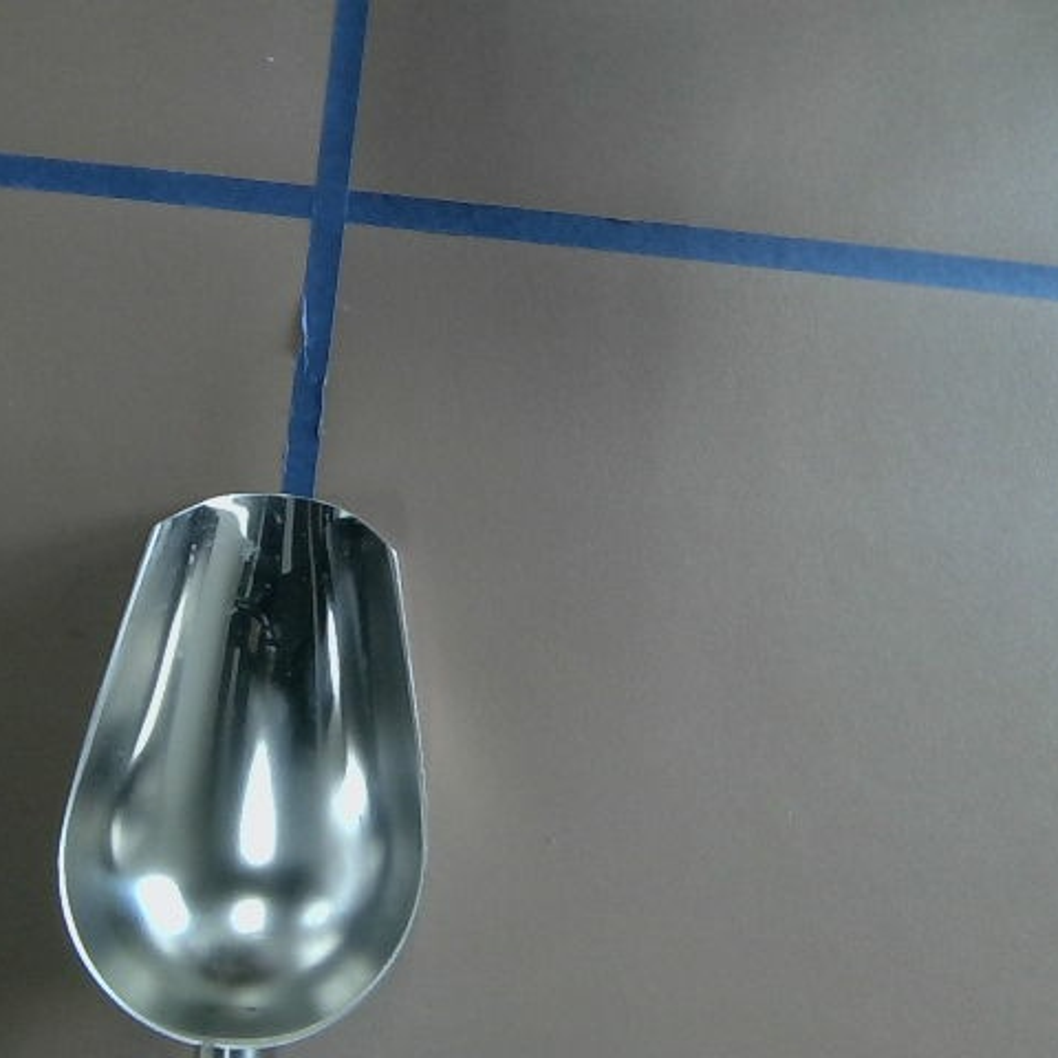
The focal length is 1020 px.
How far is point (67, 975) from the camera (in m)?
0.310
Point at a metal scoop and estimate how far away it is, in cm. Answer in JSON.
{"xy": [243, 832], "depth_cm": 28.2}
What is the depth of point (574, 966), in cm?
31.0
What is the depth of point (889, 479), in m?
0.308
